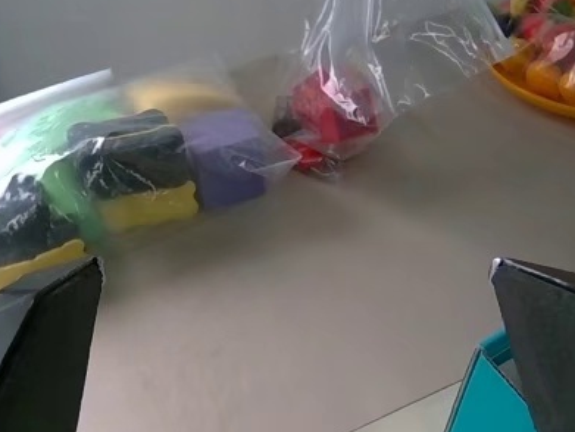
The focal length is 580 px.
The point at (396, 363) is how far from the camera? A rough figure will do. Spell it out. Eleven inches.
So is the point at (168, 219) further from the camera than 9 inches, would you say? Yes.
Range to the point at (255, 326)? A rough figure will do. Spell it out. Twelve inches.
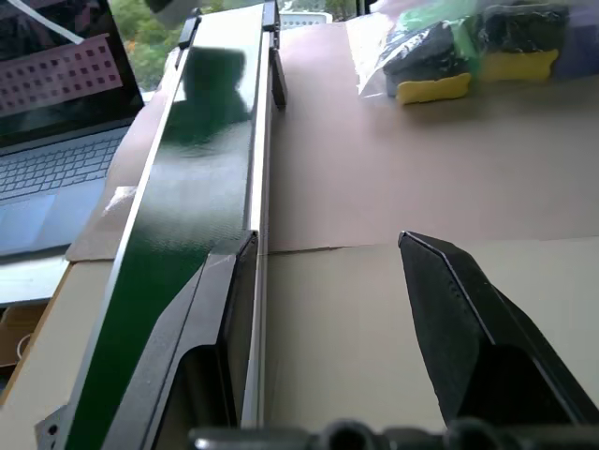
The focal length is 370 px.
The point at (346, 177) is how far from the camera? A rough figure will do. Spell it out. Twelve inches.
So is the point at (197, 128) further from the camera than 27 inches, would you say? No.
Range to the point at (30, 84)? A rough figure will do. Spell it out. Twenty-one inches.
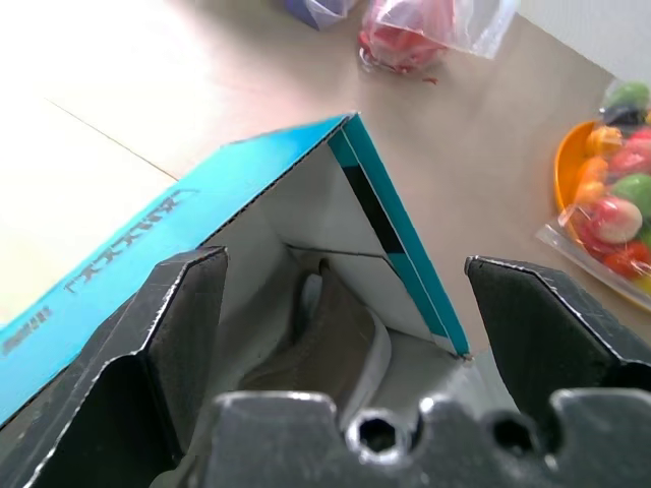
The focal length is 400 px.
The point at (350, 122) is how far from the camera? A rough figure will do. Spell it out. Five inches.
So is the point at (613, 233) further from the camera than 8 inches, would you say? Yes.
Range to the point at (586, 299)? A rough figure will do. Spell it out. Three inches.
